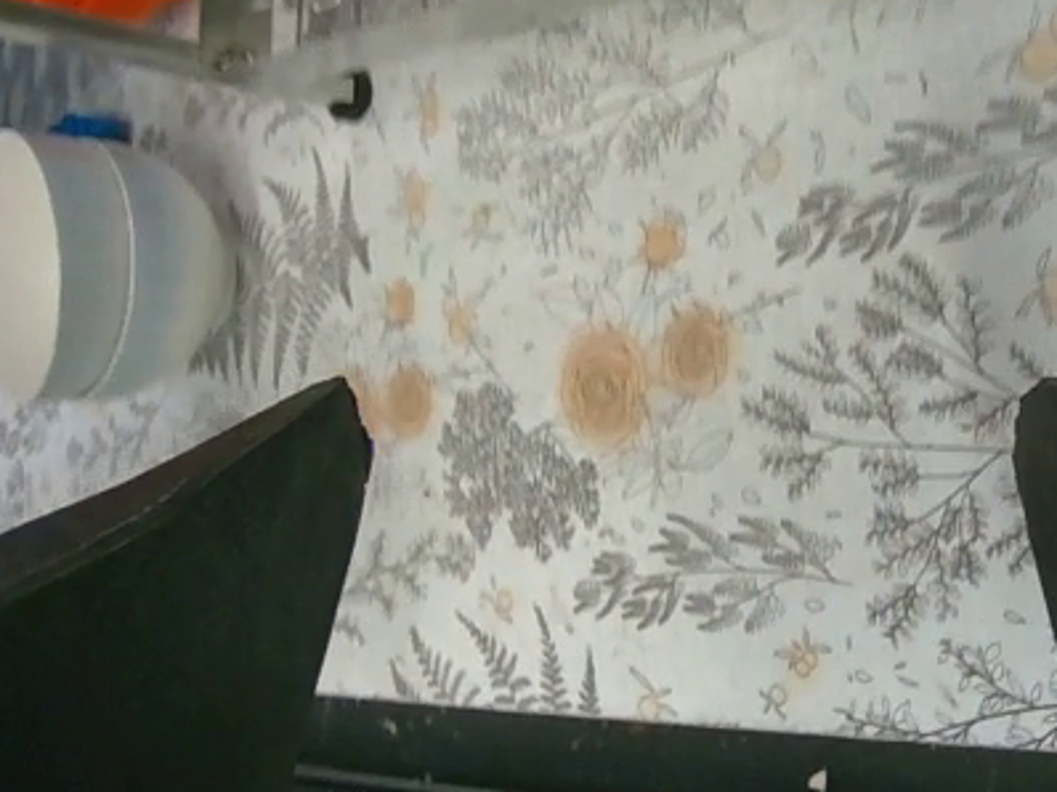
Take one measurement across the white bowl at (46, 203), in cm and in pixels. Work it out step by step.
True span ≈ 10.7 cm
Opposite edges: (40, 137), (52, 397)
Apparent span = √((52 - 40)² + (397 - 137)²) = 260 px
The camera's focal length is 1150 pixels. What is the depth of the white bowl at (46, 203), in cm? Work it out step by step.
Depth = focal length · true span / apparent span = 1150 · 10.7 / 260 = 47.3 cm
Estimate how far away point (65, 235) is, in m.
0.452
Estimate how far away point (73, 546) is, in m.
0.088
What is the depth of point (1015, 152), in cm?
30.1
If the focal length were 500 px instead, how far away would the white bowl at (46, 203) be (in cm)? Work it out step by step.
Depth = focal length · true span / apparent span = 500 · 10.7 / 260 = 20.6 cm
